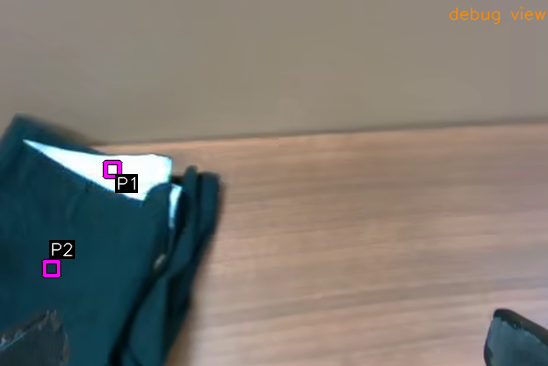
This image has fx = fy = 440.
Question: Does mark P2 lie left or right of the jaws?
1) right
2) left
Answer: 2

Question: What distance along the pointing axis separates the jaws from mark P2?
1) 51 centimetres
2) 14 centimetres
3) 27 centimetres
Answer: 3

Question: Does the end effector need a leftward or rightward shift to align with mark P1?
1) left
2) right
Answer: 1

